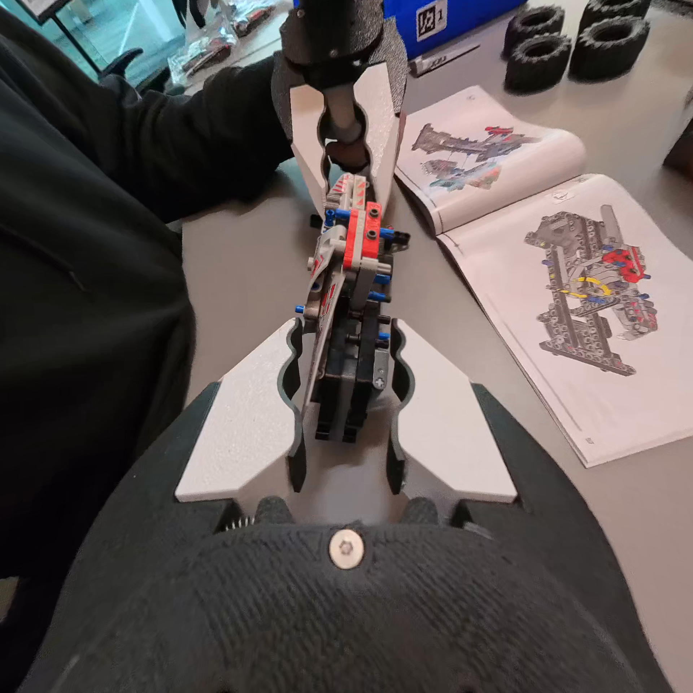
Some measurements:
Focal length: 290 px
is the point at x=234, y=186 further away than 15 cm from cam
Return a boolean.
True
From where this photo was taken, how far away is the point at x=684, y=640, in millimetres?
124 mm
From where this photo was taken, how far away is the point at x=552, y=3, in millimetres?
365 mm
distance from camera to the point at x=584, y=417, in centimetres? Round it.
17 cm
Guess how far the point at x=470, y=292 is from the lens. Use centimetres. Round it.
23 cm
